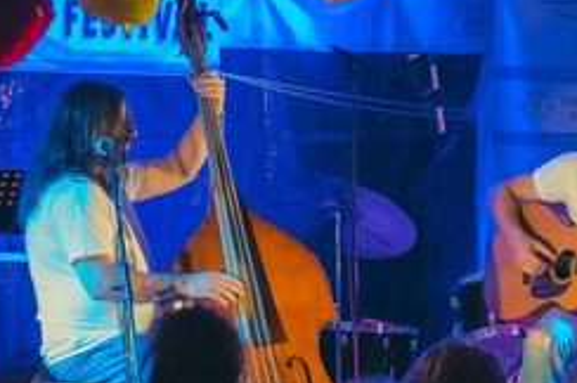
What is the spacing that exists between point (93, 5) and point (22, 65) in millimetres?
7700

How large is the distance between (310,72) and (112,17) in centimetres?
797

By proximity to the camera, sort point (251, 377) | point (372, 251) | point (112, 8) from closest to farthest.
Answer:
1. point (112, 8)
2. point (251, 377)
3. point (372, 251)

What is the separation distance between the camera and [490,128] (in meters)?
16.9

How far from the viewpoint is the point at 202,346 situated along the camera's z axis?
21.5 ft

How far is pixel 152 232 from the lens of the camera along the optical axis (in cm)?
1743

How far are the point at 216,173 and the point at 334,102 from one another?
6.04 m

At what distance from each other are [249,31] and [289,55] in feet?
1.11

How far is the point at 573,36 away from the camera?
1681 centimetres

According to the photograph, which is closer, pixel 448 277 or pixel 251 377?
pixel 251 377

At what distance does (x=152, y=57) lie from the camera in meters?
16.8

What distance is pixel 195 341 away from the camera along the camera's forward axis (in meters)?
6.59

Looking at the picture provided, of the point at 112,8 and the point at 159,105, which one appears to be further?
the point at 159,105

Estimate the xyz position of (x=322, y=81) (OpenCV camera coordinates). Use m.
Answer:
(0.19, -0.60, 17.21)

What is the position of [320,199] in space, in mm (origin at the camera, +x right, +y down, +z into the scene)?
(172, 45, 17109)

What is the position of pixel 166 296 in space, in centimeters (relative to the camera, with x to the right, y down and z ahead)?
(-45, 39, 1169)

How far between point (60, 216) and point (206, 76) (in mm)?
859

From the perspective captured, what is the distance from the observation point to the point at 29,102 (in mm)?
17118

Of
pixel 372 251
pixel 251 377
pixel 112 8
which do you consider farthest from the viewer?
pixel 372 251

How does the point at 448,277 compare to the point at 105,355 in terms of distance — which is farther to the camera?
the point at 448,277

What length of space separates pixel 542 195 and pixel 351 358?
4.78 feet

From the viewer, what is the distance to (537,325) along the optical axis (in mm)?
14403

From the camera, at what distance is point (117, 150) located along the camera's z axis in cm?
1180
